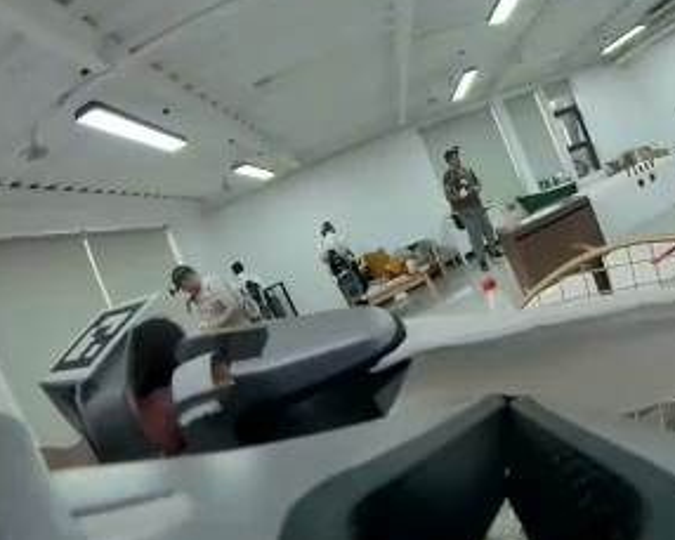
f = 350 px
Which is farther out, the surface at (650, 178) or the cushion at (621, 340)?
surface at (650, 178)
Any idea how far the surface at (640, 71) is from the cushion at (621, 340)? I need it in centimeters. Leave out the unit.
603.0
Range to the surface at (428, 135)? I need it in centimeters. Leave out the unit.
499.4
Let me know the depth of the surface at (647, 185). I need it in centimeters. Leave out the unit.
274.9
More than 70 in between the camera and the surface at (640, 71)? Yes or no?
Yes.
